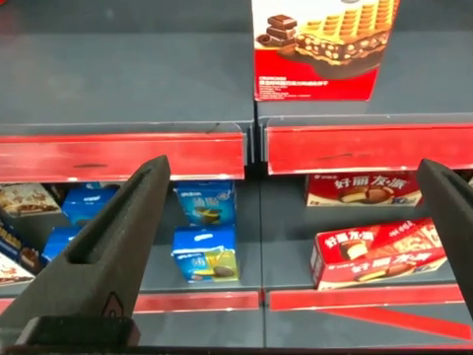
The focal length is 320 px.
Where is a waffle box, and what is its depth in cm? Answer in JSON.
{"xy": [1, 261], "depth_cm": 52.4}
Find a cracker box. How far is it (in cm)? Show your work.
Pixel: (320, 38)
Opposite edges: (254, 50), (385, 50)
Apparent size = 385 − 254 = 131 px
Actual size ≈ 9.4 cm
Distance from the camera = focal length × actual size ÷ apparent size = 320 × 9.4 ÷ 131 = 23.0 cm
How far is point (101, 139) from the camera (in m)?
0.25
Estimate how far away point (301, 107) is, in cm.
26.5
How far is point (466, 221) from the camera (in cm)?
9.2
